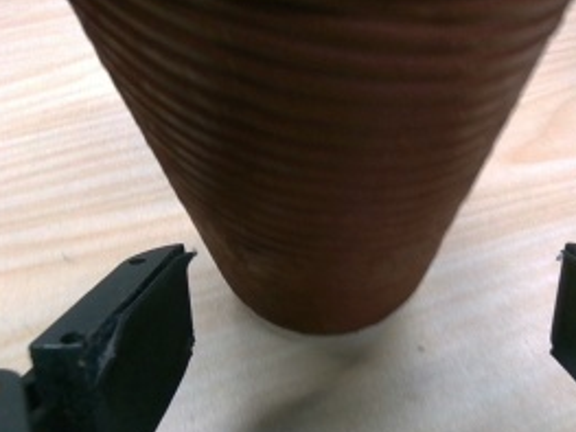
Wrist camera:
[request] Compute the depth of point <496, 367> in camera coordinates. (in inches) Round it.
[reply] approx. 5 inches
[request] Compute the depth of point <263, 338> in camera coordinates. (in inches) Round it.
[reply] approx. 5 inches
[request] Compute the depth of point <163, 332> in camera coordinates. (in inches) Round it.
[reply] approx. 3 inches
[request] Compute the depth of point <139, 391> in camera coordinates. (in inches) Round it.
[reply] approx. 3 inches
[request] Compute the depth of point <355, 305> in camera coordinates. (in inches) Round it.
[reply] approx. 5 inches
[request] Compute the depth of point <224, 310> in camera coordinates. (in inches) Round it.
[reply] approx. 6 inches
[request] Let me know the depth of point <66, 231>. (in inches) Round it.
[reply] approx. 7 inches
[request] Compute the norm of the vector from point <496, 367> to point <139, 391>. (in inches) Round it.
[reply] approx. 4 inches
